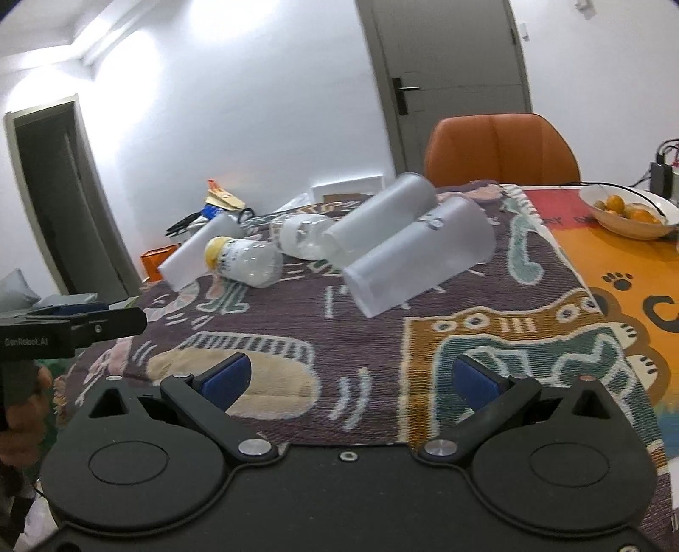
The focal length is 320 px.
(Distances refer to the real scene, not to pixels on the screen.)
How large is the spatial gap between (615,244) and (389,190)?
13.50 inches

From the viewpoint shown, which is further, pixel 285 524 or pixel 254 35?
pixel 254 35

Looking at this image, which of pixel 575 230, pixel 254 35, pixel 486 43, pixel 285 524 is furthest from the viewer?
pixel 254 35

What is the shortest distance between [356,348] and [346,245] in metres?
0.15

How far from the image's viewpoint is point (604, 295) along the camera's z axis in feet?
0.82

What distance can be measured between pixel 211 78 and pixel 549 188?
2071mm

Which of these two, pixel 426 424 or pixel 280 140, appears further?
pixel 280 140

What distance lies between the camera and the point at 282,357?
0.926ft

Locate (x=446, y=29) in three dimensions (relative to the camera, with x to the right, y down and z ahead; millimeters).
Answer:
(539, -1380, 1267)

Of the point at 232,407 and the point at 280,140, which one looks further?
the point at 280,140

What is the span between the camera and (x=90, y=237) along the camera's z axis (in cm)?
217.9

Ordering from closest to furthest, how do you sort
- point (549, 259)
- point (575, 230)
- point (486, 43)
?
point (549, 259) < point (575, 230) < point (486, 43)

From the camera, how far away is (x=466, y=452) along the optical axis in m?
0.05

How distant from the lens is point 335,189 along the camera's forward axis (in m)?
1.88

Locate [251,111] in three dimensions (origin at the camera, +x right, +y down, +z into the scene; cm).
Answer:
(-61.7, -107.1, 173.6)

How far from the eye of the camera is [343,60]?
4.862 feet

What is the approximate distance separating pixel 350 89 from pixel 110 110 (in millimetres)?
2103

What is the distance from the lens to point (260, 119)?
1750 mm

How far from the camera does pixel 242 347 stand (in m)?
0.31

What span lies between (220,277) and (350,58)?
1.61m

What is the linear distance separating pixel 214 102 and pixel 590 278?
220.6 centimetres

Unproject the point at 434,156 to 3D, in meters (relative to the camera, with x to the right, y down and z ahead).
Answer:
(0.234, -0.336, 0.791)

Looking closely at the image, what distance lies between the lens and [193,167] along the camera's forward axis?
2.00m
